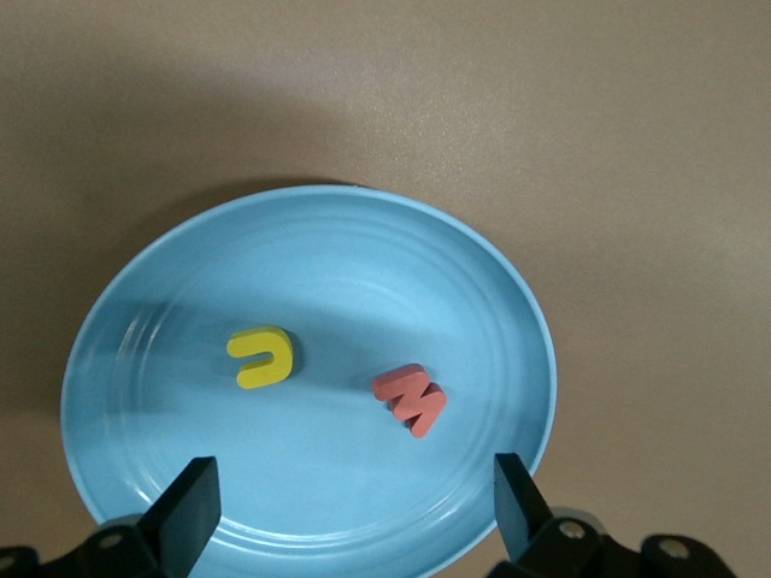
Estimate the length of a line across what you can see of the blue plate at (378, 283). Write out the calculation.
Real size ≈ 19.0 cm
Edges: (65, 381), (555, 381)
Size in the image = 555 − 65 = 490 px
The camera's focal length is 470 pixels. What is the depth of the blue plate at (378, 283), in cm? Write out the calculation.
Depth = focal length × real size / size in the image = 470 × 19.0 / 490 = 18.2 cm
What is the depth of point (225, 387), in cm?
19.6
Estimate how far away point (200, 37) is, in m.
0.16
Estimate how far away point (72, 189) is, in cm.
16.7
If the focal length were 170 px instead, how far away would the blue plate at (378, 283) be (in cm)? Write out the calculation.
Depth = focal length × real size / size in the image = 170 × 19.0 / 490 = 6.6 cm
